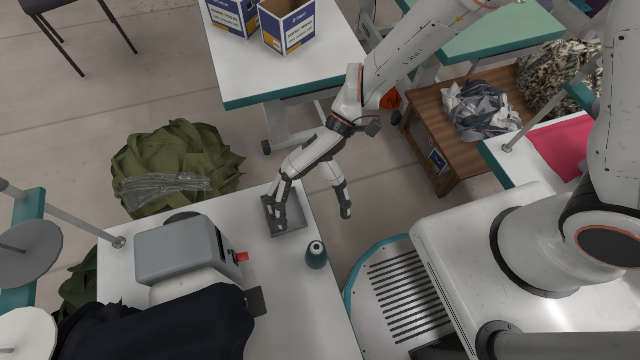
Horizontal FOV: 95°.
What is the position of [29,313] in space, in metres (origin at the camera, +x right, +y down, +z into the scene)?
(-0.407, 0.187, 0.414)

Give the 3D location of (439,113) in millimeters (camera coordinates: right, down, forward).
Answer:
(628, -350, 1553)

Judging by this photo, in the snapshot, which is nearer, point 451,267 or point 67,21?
point 451,267

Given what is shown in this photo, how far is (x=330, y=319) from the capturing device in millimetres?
679

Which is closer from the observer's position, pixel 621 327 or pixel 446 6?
pixel 446 6

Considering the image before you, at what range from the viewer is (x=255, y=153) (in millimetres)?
1783

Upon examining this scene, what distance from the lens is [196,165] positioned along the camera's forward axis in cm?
136.1

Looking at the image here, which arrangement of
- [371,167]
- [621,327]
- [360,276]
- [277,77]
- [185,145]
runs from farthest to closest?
[371,167] > [185,145] > [360,276] > [277,77] > [621,327]

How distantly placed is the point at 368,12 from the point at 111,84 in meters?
1.834

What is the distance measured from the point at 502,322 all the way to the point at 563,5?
8.755 ft

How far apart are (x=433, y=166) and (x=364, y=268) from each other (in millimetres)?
821

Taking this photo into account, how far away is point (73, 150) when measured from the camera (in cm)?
177.1

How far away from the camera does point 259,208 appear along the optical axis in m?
0.804

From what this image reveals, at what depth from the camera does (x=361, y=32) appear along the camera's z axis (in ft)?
7.119

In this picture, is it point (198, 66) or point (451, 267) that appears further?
point (198, 66)

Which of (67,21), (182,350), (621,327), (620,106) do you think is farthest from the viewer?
(67,21)

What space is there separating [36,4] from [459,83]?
7.916ft

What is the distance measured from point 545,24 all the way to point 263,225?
53.81 inches

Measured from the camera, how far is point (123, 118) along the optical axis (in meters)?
1.889

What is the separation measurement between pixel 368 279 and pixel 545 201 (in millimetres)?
813

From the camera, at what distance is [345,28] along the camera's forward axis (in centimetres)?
116.4

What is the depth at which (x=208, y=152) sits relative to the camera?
4.574 feet

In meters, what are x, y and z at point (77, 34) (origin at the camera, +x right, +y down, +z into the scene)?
(-1.850, -1.110, 2.255)
